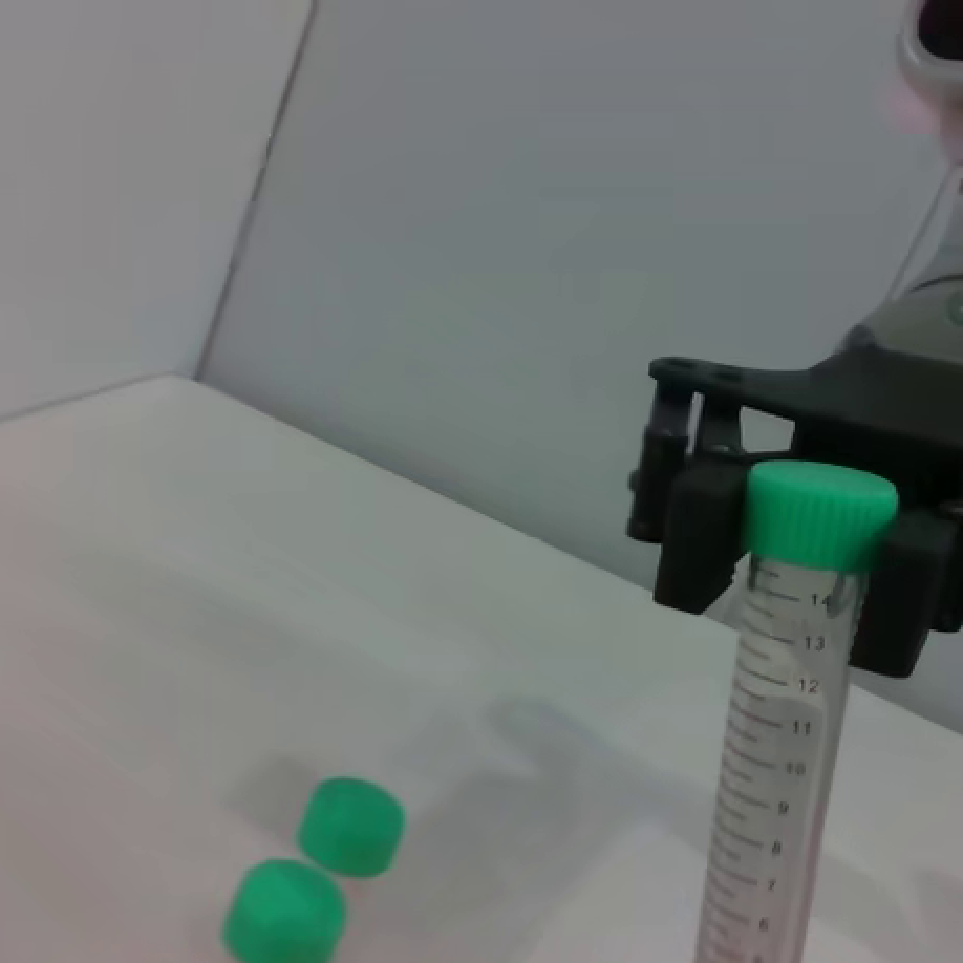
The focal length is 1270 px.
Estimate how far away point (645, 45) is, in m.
0.75
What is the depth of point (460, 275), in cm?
81.0
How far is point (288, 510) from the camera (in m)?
0.71
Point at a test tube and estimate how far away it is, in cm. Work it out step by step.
Position in the image: (286, 922)
Edge pixels: (225, 919), (334, 951)
Span in pixels = √((334 - 225)² + (951 - 919)²) = 114 px
Physical span ≈ 2.0 cm
Distance = focal length × physical span / span in pixels = 1270 × 2.0 / 114 = 22.3 cm
